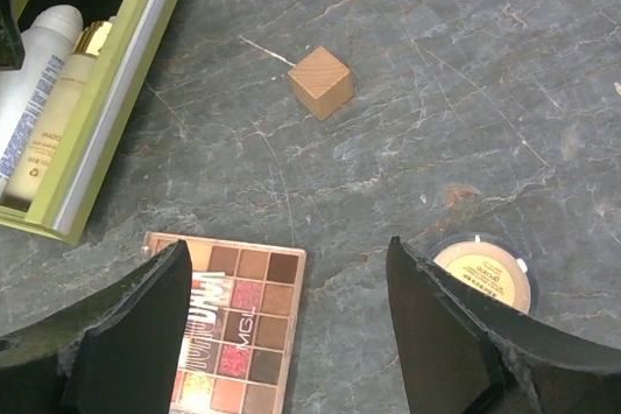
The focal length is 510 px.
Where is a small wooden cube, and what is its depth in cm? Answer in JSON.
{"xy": [320, 82], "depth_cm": 32.2}
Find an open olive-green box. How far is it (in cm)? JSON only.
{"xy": [119, 78], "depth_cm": 30.8}
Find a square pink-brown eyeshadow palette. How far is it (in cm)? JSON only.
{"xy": [239, 323], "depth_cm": 29.7}
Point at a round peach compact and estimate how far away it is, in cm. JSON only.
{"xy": [481, 271], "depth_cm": 26.6}
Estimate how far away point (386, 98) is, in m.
0.343
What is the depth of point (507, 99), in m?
0.327
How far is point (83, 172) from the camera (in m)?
0.291
